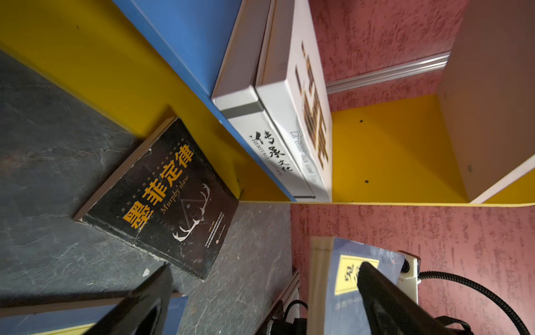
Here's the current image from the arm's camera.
Input: Determine whether the blue book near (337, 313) is down or up from the yellow label in the image.
Output: Down.
Input: Which lateral side of the blue book, as seen in the photo, are the fingertips on?
Output: Left.
Input: Gripper needs to line up with the yellow label. Right or left?
Output: Right.
